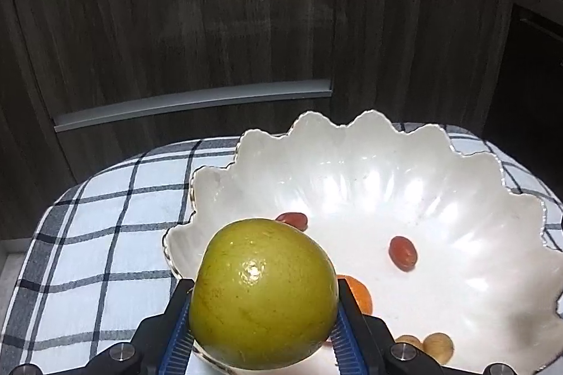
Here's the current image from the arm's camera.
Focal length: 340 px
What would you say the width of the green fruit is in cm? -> 4.1
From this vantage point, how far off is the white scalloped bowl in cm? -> 22.5
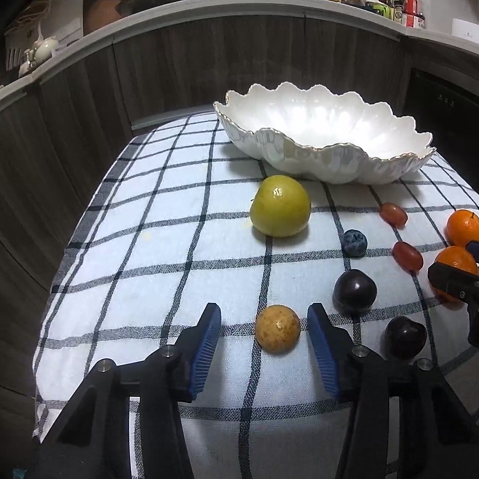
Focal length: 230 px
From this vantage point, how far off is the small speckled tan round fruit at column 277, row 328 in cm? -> 11.4
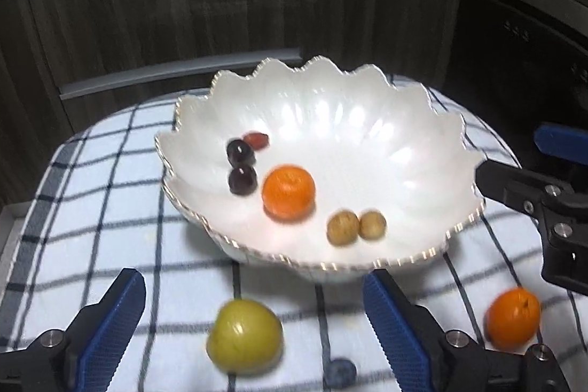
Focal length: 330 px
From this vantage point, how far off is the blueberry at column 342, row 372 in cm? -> 17.2
